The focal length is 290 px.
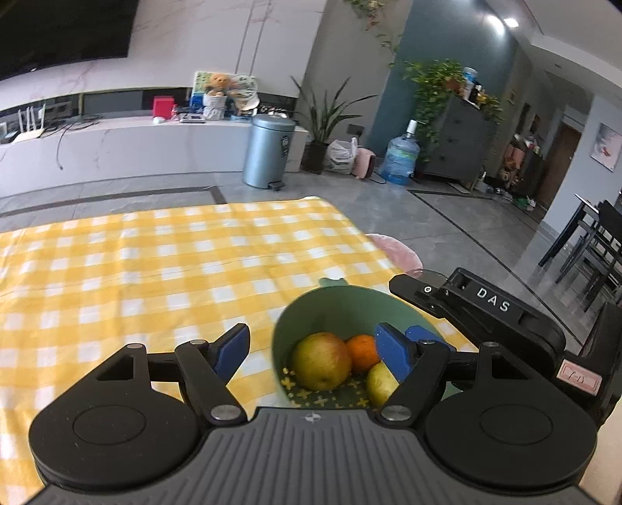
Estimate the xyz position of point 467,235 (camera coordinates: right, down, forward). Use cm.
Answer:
(116.7, -17.6, 197.1)

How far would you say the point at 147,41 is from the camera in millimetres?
1084

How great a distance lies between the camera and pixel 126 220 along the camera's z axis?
0.435 m

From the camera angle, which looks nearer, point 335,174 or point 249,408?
point 249,408

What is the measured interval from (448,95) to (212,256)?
2.621 m

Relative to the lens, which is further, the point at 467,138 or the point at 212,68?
the point at 467,138

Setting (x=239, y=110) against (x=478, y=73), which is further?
(x=478, y=73)

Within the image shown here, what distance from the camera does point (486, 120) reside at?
8.342 ft

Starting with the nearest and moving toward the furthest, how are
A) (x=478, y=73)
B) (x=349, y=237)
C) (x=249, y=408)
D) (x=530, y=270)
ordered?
(x=249, y=408)
(x=349, y=237)
(x=530, y=270)
(x=478, y=73)

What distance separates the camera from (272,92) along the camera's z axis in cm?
171.5

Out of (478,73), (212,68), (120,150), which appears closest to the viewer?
(120,150)

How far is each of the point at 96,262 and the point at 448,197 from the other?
2.896 meters

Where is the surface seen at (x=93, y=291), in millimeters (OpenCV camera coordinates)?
(-290, 42, 302)

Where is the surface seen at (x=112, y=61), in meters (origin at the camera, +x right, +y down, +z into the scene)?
(-1.131, -1.118, 1.044)

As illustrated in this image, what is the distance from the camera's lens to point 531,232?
2.793 meters

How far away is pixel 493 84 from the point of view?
256.5 cm

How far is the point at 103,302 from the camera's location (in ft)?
0.971

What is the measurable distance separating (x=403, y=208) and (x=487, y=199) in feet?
6.794

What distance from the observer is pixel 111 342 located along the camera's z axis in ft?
0.850

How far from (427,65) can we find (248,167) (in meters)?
1.926

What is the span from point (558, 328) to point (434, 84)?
271.2cm

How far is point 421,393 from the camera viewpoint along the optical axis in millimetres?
67

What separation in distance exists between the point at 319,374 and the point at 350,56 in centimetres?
224.4
